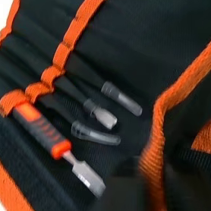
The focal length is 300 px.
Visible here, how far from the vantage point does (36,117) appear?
0.156m

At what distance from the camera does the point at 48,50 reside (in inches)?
7.16

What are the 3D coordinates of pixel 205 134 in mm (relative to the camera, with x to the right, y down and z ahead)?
(41, 12, 121)

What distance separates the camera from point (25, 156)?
142 millimetres

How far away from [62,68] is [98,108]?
36 mm

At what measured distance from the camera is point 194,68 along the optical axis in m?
0.096

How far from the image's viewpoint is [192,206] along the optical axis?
0.209 ft

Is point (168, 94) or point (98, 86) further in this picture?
point (98, 86)

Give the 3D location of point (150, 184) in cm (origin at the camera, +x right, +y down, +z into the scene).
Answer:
(1.3, 2.3, 8.6)

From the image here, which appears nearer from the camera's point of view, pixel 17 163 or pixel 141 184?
pixel 141 184

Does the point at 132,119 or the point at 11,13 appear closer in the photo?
the point at 132,119

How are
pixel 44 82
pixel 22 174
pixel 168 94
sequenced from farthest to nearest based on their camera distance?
pixel 44 82
pixel 22 174
pixel 168 94

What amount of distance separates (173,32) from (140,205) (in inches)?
4.03

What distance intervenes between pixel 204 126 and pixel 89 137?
0.056 meters

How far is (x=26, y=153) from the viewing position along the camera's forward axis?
0.143 m

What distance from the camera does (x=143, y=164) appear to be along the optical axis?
86 millimetres

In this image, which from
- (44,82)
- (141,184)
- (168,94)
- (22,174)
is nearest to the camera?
(141,184)

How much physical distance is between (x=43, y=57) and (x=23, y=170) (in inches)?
2.91

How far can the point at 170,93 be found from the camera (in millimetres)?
95

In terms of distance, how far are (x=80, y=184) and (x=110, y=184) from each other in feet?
0.203

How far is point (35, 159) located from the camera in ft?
0.457

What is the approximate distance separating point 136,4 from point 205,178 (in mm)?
112

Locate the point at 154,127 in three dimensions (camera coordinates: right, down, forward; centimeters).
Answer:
(1.5, 0.7, 9.0)
